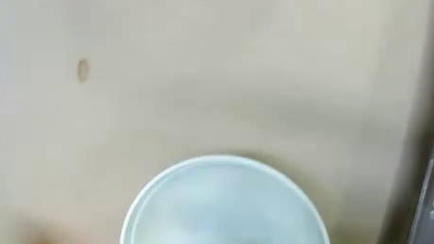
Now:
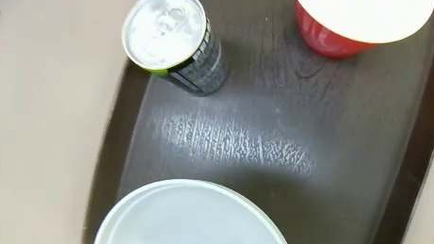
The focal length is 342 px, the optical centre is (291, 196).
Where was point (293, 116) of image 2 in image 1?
out of view
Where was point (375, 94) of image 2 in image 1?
out of view
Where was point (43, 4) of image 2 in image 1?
[191, 60]
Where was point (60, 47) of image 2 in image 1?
[252, 144]
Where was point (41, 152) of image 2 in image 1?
out of view
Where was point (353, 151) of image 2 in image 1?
out of view
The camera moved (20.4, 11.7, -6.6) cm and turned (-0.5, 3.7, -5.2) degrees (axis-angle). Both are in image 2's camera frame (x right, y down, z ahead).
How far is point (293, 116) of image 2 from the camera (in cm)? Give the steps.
In image 1: out of view, so can't triangulate
Depth by eye ≈ 29.6 cm
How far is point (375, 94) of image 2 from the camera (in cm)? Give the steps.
In image 1: out of view, so can't triangulate
Depth by eye ≈ 29.8 cm
